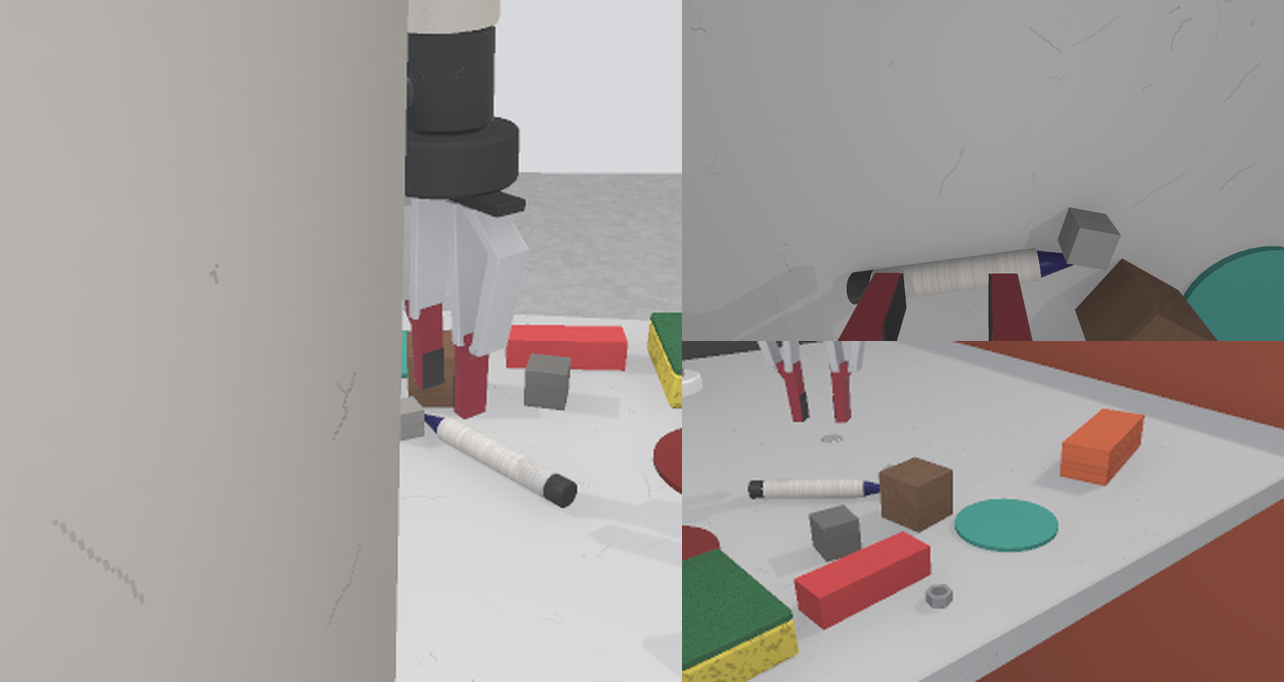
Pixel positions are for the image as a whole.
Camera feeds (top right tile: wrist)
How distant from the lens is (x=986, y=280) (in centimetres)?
18.0

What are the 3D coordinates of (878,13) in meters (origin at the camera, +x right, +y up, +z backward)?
(-0.045, 0.067, -0.147)

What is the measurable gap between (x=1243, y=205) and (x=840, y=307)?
23.5cm

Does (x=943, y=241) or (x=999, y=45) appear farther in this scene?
(x=943, y=241)

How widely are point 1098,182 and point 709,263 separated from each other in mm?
218

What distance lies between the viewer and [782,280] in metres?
0.198

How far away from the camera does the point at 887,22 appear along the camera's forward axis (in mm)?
149

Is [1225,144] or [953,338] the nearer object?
[1225,144]

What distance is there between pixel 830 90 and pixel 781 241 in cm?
9.1

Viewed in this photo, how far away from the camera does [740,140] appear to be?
167 mm

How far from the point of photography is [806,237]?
7.40 inches

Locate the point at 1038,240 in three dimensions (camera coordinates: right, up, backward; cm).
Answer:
(3.0, -3.9, -19.2)

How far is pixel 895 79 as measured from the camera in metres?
0.158

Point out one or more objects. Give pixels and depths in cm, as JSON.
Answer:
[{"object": "block", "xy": [1087, 238], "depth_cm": 16.7}, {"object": "marker", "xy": [963, 272], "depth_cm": 18.1}, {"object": "cube", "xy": [1138, 309], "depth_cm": 16.8}, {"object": "coaster", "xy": [1242, 295], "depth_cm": 20.4}]

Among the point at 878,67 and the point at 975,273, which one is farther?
the point at 975,273

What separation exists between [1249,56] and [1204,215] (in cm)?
8.2

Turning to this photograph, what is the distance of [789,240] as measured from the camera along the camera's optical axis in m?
0.189

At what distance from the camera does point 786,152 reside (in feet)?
0.557
